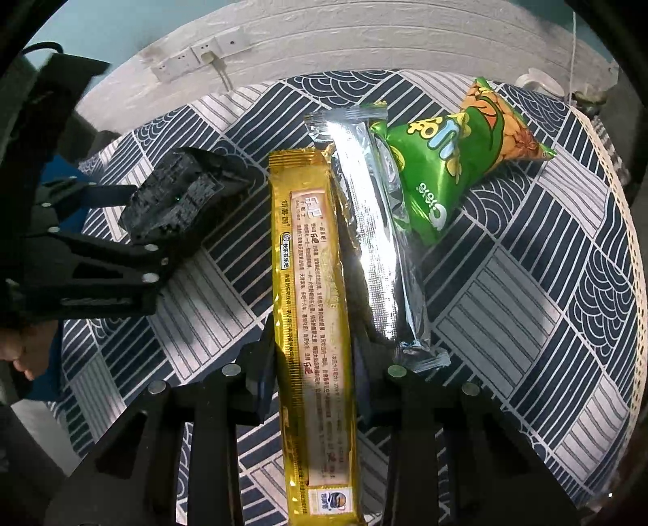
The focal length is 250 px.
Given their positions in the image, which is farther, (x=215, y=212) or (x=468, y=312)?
(x=215, y=212)

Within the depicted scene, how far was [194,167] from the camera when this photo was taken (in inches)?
6.42

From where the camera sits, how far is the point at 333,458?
0.250ft

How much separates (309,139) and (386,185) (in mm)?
97

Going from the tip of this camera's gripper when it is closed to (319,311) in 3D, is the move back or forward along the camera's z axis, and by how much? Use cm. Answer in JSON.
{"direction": "back", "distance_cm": 3.0}

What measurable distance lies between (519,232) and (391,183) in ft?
0.359

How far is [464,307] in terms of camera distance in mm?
129

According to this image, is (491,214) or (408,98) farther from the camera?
(408,98)

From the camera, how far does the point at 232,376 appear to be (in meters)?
0.074

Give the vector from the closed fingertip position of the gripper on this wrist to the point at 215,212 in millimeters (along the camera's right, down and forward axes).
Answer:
(-72, -72, 38)

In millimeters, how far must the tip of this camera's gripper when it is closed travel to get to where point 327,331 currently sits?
34

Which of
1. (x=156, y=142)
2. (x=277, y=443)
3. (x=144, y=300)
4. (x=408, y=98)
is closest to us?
(x=144, y=300)

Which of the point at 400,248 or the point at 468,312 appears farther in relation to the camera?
the point at 468,312

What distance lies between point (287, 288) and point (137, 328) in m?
0.151

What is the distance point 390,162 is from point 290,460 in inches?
5.59

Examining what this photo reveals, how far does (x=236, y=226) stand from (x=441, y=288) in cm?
14.3

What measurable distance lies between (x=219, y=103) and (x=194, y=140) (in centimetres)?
4.4

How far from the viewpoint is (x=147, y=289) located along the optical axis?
9.9 cm

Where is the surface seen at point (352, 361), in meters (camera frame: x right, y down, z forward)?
(0.015, 0.039, 0.092)

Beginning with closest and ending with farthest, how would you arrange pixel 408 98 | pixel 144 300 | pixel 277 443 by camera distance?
pixel 144 300, pixel 277 443, pixel 408 98

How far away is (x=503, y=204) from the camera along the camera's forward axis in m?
0.137

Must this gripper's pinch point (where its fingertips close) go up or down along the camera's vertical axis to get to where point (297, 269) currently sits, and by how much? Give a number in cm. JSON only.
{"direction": "up", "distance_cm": 3.3}

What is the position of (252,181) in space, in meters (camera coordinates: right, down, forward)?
(-0.046, -0.061, 0.178)

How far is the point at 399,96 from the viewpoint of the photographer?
16.4 cm

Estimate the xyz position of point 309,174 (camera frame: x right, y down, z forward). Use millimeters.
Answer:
(-2, -45, 123)

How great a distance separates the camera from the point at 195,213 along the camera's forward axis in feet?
0.516

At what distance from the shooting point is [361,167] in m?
0.112
